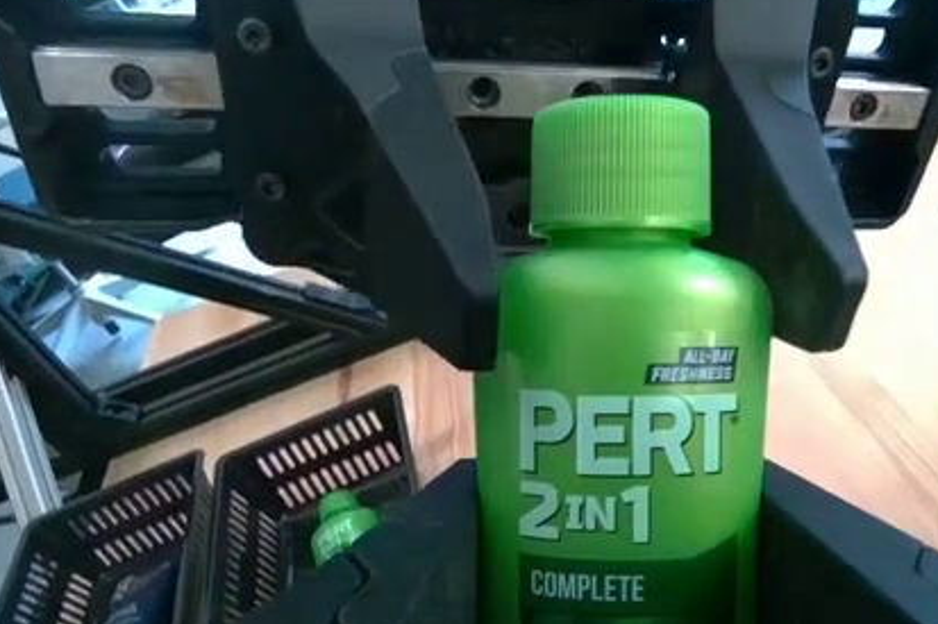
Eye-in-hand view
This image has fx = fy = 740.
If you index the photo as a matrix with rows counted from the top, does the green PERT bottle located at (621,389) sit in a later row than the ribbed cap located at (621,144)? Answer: yes
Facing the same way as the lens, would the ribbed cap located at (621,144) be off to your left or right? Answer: right
